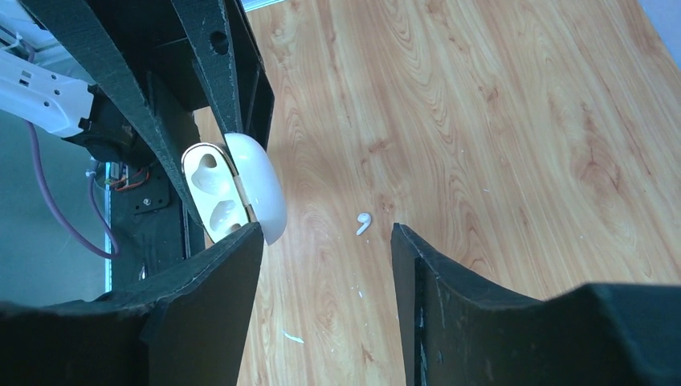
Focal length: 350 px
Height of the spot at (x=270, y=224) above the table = 32 centimetres.
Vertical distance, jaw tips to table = 33 centimetres.
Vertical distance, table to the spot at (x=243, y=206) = 33 centimetres.
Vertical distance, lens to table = 47 centimetres.
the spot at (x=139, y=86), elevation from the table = 36 centimetres.
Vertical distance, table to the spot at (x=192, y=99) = 31 centimetres.
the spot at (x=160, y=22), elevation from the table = 36 centimetres.
